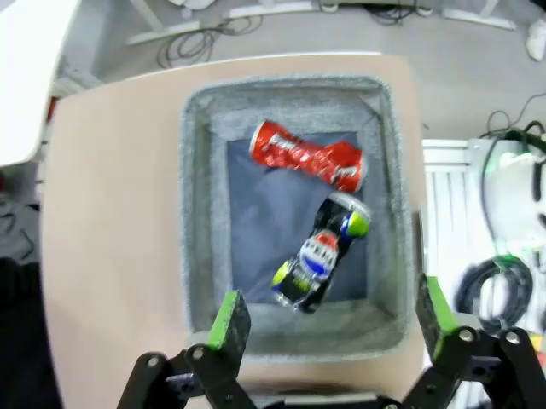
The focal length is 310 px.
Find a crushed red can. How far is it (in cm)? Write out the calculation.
Pixel: (338, 162)
Edge pixels: (252, 135), (365, 173)
Span in the image = √((365 - 252)² + (173 - 135)²) = 119 px
True span ≈ 12.8 cm
Depth = focal length × true span / span in the image = 310 × 12.8 / 119 = 33.3 cm
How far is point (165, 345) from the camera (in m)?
0.38
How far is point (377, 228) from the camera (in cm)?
34.5
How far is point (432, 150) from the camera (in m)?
0.49
